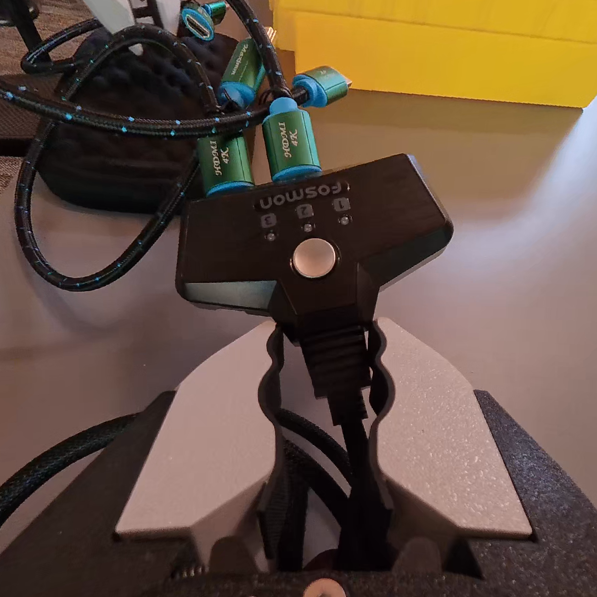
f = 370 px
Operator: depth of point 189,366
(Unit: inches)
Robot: 7in
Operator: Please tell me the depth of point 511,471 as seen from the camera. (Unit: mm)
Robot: 66mm
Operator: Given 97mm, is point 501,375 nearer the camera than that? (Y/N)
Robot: N
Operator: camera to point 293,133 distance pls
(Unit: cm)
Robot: 15cm
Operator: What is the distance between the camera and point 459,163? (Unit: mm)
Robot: 287mm
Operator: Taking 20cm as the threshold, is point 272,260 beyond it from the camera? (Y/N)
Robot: N
